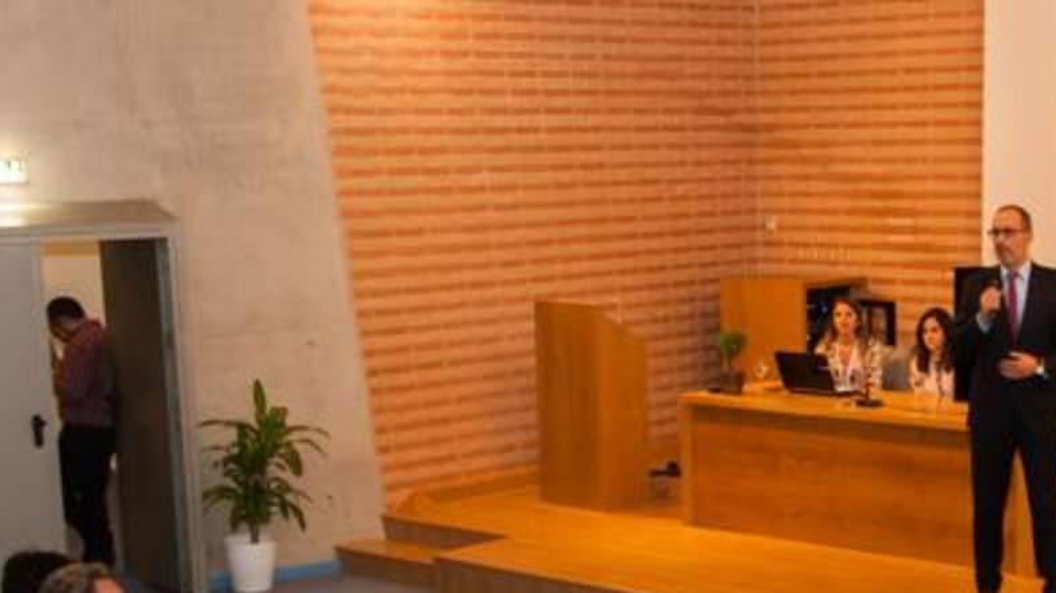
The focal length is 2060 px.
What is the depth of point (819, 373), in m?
9.727
